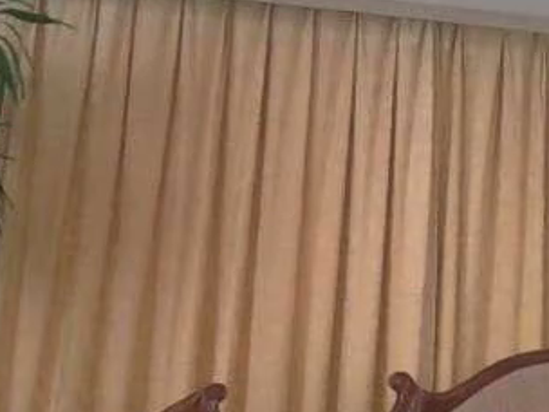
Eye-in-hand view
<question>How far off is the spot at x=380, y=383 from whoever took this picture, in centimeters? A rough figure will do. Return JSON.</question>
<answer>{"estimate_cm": 255}</answer>
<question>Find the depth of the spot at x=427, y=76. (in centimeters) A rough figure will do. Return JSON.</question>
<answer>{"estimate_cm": 281}</answer>
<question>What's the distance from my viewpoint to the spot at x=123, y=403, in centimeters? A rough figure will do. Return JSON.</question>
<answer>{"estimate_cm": 252}</answer>
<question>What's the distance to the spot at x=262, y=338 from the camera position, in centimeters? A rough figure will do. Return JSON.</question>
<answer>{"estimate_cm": 261}</answer>
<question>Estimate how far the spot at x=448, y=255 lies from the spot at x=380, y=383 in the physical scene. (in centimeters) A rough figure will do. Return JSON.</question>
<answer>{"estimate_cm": 57}</answer>
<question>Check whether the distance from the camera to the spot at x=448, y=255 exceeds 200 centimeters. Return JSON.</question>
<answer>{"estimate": true}</answer>
